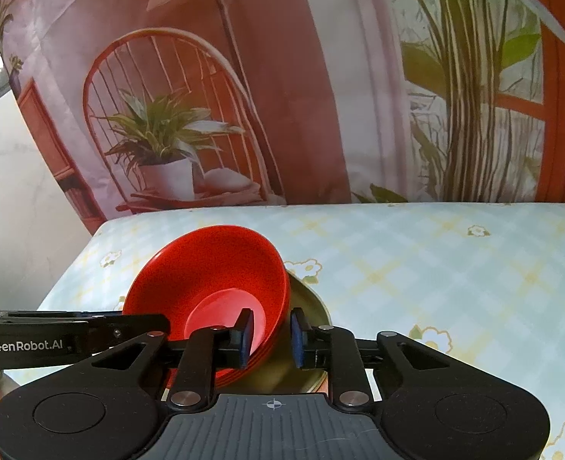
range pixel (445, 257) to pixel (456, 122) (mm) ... 173
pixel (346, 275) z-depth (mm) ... 255
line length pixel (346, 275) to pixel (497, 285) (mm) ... 143
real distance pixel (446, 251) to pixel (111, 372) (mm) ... 276
